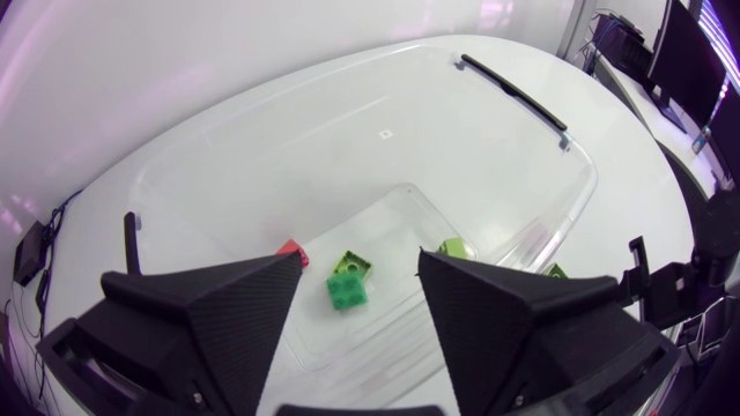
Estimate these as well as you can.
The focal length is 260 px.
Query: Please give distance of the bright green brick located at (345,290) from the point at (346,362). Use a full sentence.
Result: The distance of the bright green brick located at (345,290) from the point at (346,362) is about 77 mm.
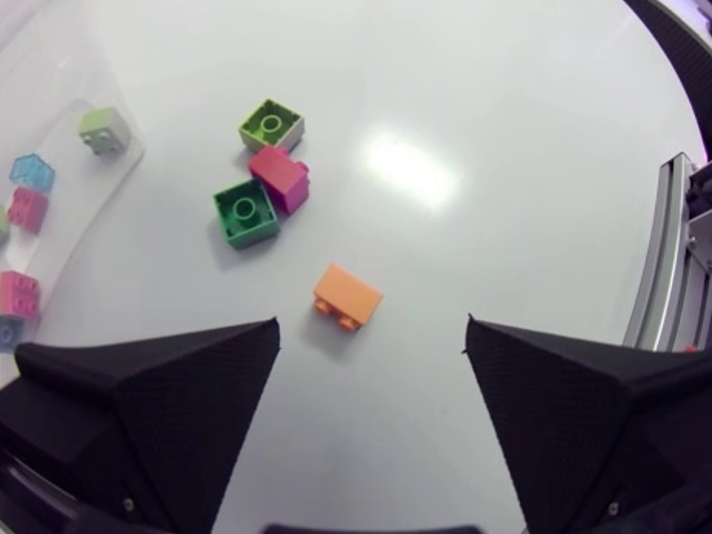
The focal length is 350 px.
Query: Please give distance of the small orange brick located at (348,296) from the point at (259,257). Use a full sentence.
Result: The distance of the small orange brick located at (348,296) from the point at (259,257) is about 67 mm.
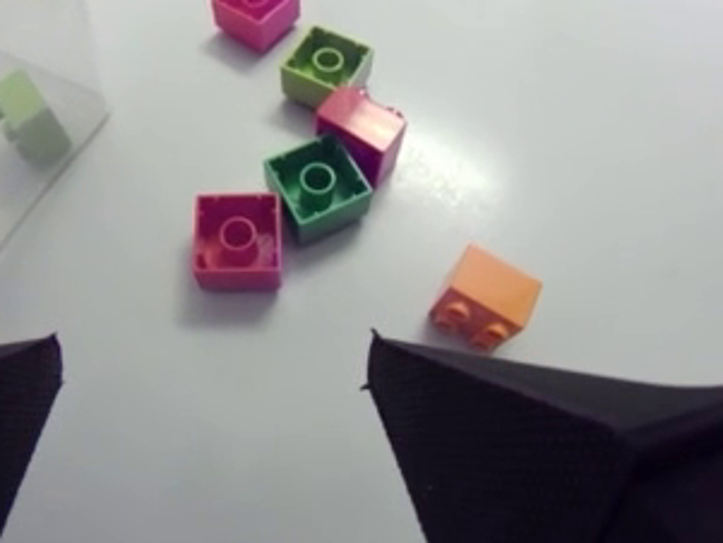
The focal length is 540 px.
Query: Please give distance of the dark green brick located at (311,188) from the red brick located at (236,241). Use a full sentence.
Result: The distance of the dark green brick located at (311,188) from the red brick located at (236,241) is about 38 mm.
